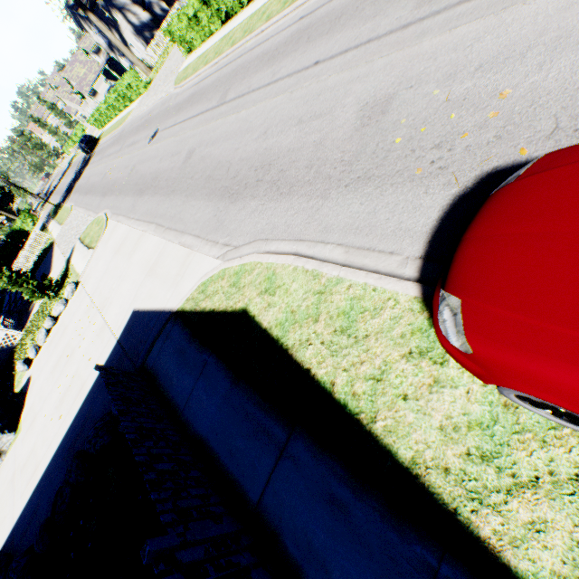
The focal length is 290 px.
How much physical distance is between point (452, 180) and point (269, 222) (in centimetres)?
327

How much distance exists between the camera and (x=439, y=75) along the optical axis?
4504 millimetres

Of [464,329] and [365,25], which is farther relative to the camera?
[365,25]

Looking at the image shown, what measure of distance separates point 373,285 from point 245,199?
428cm

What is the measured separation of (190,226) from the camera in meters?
8.14

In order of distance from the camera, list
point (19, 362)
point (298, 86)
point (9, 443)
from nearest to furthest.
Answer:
1. point (298, 86)
2. point (9, 443)
3. point (19, 362)

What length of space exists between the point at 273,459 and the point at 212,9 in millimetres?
21449

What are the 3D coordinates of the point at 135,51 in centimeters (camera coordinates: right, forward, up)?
(-2051, 3850, 3170)

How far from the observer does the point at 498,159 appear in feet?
11.1

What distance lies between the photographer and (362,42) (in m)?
6.34

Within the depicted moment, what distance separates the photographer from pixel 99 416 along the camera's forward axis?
7.06 meters

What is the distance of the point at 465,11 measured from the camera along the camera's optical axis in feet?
15.4

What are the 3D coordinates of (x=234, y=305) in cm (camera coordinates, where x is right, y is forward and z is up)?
(-100, 527, -29)

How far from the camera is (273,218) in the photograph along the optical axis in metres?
5.75

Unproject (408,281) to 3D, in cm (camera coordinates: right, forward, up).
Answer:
(138, 336, 9)

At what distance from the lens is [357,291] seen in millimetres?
3740

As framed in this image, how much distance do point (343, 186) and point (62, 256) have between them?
22.1 meters

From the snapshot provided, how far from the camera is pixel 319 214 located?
497 cm

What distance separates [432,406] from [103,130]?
50.3 meters

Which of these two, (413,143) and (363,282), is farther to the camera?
(413,143)

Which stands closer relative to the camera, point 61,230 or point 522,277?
point 522,277

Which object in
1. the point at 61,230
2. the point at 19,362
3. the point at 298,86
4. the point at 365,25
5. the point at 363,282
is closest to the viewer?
the point at 363,282

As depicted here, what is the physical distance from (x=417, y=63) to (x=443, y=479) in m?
6.05
